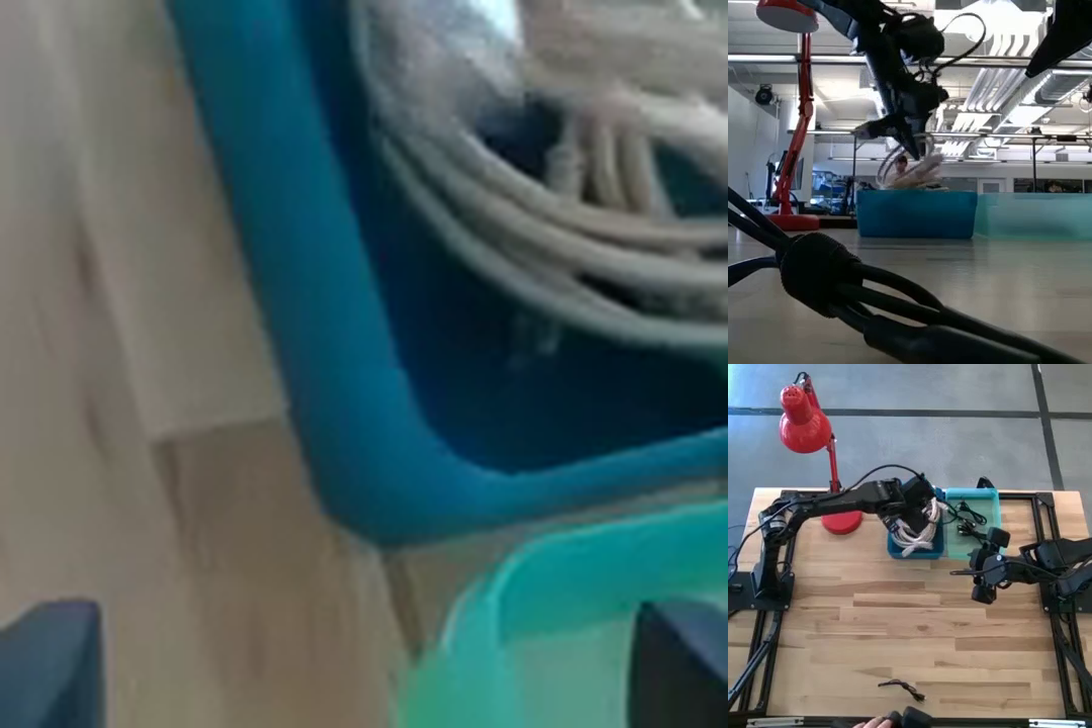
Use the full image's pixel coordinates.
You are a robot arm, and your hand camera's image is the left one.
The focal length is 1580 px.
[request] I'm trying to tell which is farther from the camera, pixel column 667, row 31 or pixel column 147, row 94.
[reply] pixel column 147, row 94
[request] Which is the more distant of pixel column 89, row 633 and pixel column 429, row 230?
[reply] pixel column 429, row 230
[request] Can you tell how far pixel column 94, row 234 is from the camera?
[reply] 356 millimetres
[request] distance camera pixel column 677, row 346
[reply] 354 millimetres
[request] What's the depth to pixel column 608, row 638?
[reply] 360 millimetres
